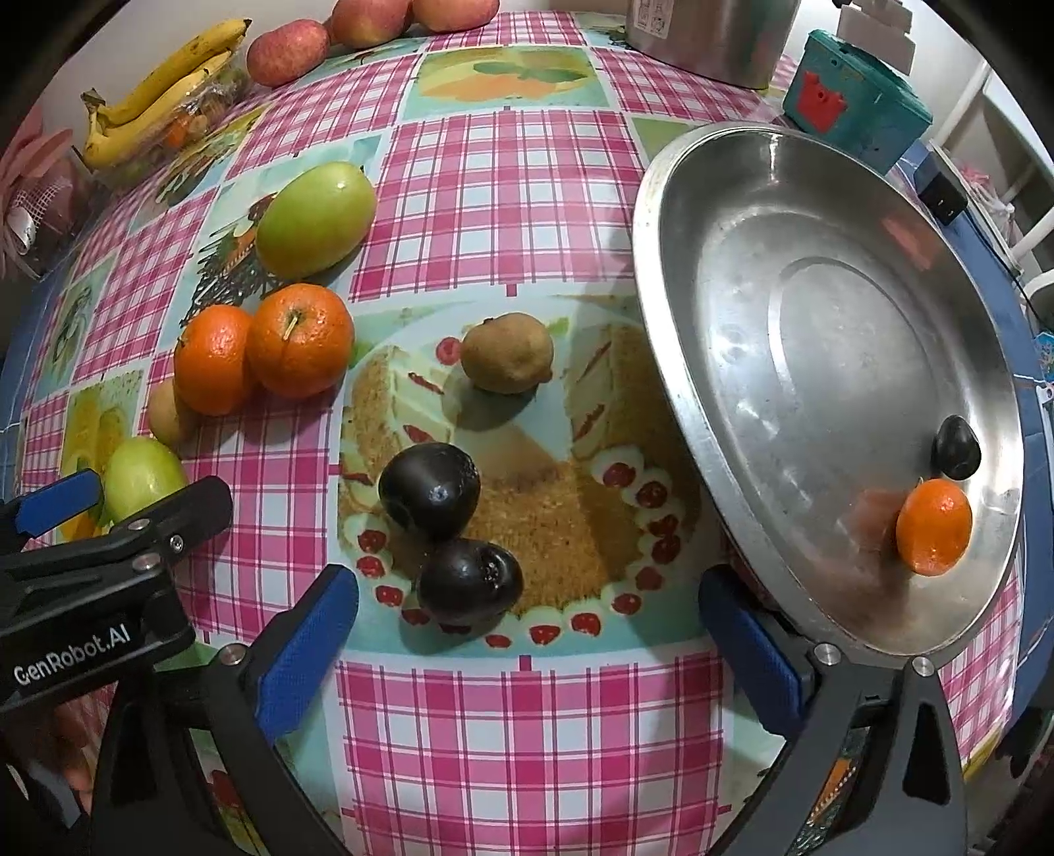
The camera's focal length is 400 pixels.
The small dark round fruit at pixel (470, 581) is the goal: which vertical direction on screen gets the wide stainless steel basin at pixel (817, 328) there?
Options: down | up
-> down
If the robot picked up the small dark round fruit at pixel (470, 581), which horizontal direction would it need to carry it to reach the wide stainless steel basin at pixel (817, 328)?
Options: left | right
-> right
Is the small dark round fruit at pixel (470, 581) narrow enough to fit in a gripper that opens to 41 mm?
Options: No | Yes
-> Yes
